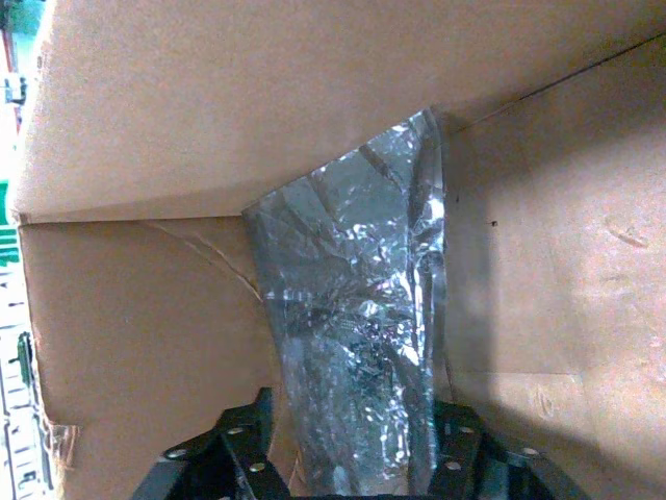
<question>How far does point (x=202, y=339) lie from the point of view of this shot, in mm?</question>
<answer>247mm</answer>
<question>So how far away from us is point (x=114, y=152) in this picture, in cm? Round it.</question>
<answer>15cm</answer>
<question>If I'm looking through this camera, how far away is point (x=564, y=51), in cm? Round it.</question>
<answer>13cm</answer>
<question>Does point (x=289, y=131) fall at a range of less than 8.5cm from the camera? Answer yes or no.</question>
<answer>No</answer>
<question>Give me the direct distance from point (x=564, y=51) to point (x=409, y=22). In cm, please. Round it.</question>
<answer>6cm</answer>
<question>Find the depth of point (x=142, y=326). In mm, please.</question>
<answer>226mm</answer>
